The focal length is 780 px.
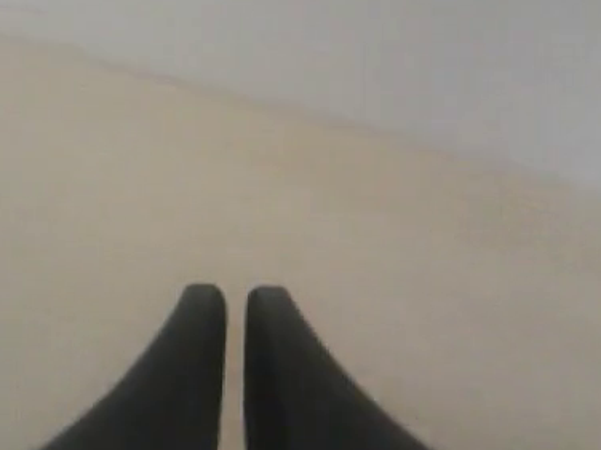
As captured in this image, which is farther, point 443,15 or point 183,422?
point 443,15

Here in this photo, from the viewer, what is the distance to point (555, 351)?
538 millimetres

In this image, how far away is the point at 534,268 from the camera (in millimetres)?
593

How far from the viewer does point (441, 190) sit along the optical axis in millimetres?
649

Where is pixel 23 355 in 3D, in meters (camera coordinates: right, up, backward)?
(-0.163, -0.077, -0.463)

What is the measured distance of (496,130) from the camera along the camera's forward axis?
24.56 inches

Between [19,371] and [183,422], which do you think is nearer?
[183,422]

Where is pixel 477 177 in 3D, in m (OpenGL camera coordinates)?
(0.147, 0.040, -0.669)

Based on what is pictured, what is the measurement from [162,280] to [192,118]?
198 millimetres

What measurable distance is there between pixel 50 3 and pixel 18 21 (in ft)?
0.135

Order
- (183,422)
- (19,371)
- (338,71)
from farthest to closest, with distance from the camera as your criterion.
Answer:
(338,71), (19,371), (183,422)

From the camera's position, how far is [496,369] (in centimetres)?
51.8

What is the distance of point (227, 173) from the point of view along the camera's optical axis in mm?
622

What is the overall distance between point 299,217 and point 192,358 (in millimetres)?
502

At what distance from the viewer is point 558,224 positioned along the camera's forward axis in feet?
2.099

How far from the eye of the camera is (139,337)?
48.6 centimetres

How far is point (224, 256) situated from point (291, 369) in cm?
46.4

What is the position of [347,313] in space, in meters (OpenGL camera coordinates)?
(0.031, -0.058, -0.530)

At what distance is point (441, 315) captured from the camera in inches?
21.41

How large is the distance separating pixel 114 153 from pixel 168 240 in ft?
0.354

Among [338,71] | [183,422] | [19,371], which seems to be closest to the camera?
[183,422]

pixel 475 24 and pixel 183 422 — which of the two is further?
pixel 475 24
